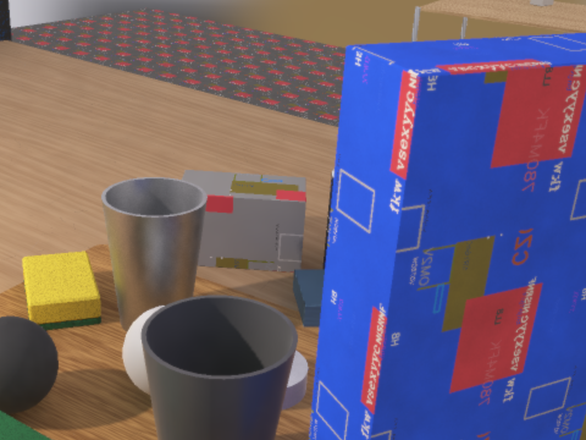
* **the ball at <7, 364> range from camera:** 0.524 metres
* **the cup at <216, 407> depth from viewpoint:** 0.444 metres
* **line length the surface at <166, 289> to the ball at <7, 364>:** 0.148 metres
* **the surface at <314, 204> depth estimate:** 0.942 metres
